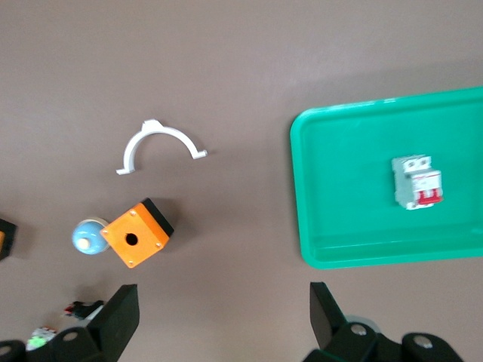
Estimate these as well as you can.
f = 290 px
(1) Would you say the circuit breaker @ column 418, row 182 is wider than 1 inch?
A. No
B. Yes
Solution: B. Yes
